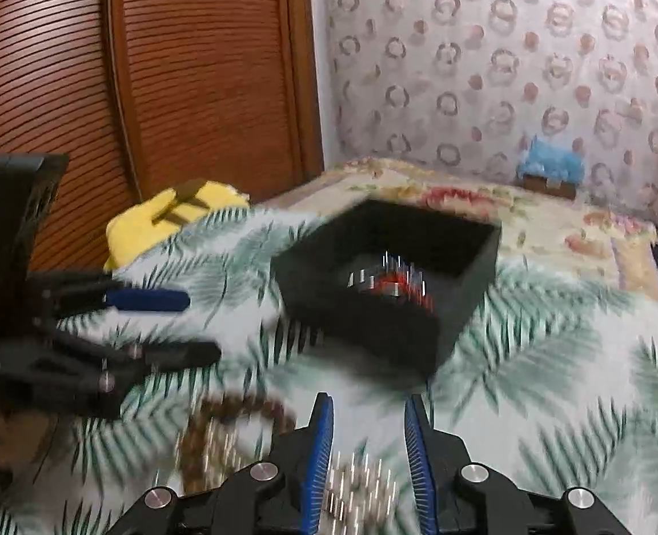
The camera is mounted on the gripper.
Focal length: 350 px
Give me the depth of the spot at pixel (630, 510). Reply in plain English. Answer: The distance from the camera to the spot at pixel (630, 510) is 0.10 m.
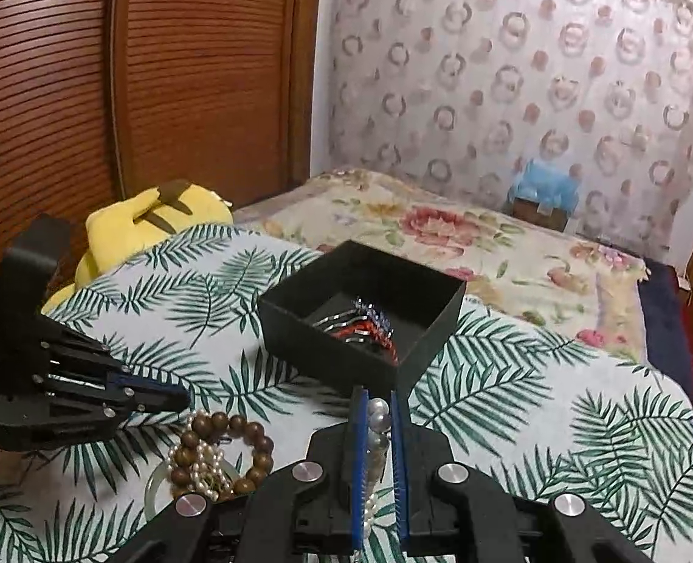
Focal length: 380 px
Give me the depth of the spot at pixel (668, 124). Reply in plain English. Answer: The distance from the camera to the spot at pixel (668, 124) is 1.26 m.
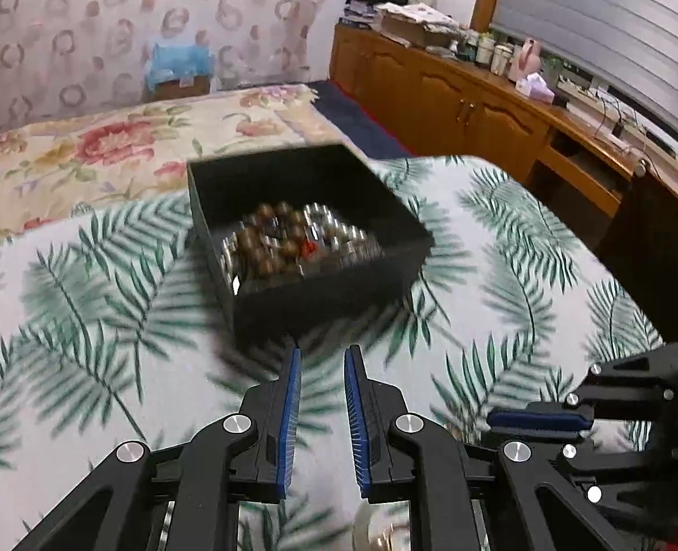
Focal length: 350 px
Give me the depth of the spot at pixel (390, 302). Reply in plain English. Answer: The distance from the camera to the spot at pixel (390, 302) is 0.24 m.
